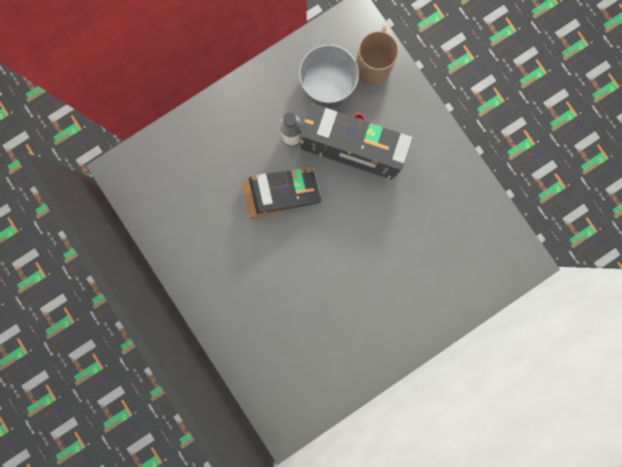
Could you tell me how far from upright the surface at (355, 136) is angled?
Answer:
90°
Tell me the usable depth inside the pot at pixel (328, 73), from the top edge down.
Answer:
58 mm
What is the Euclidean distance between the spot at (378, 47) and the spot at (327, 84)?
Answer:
158 mm
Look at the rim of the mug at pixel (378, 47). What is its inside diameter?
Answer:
90 mm
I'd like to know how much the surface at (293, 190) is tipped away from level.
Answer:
23°
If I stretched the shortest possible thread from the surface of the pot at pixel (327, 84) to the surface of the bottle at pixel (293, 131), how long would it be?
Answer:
67 mm
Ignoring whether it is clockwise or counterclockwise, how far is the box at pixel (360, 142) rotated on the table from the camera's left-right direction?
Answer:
19°
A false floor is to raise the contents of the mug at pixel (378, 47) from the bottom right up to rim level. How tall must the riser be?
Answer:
77 mm
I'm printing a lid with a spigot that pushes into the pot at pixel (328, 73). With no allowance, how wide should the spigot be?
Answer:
139 mm
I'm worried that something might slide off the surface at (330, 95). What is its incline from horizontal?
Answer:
0°
